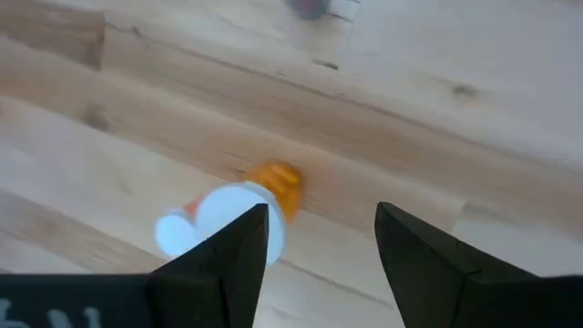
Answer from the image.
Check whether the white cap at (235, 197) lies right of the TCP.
no

